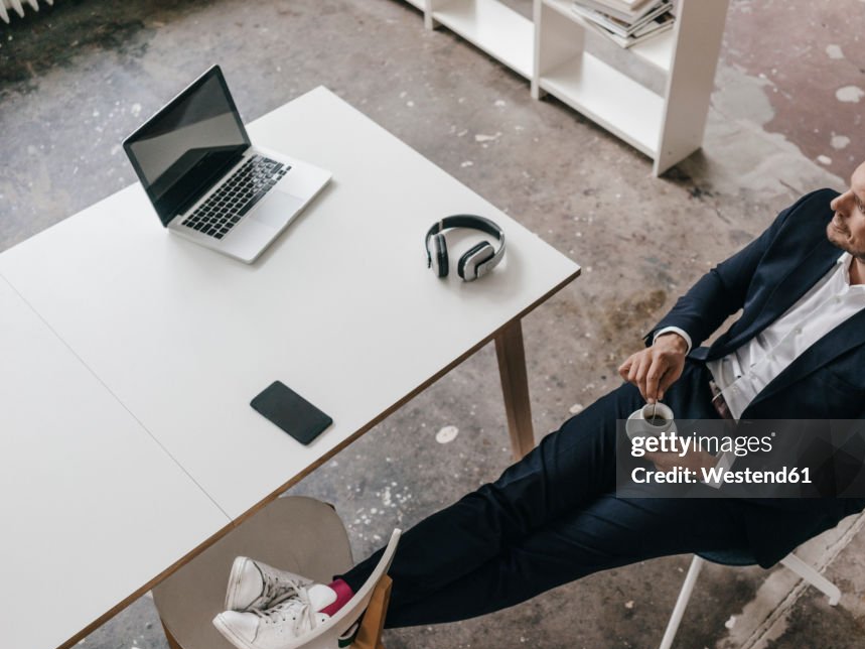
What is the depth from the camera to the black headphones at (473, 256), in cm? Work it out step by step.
Edges: (424, 246), (505, 246)
Real size across the view ~ 17.3 cm
Size in pixels = 505 - 424 = 81 px
Focal length ~ 860 px
Distance from the camera = focal length * real size / size in pixels = 860 * 17.3 / 81 = 183.7 cm
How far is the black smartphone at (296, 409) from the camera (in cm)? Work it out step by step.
Edges: (261, 391), (321, 434)
Real size across the view ~ 14.4 cm
Size in pixels = sqrt((321 - 261)**2 + (434 - 391)**2) = 74 px
Distance from the camera = focal length * real size / size in pixels = 860 * 14.4 / 74 = 167.4 cm
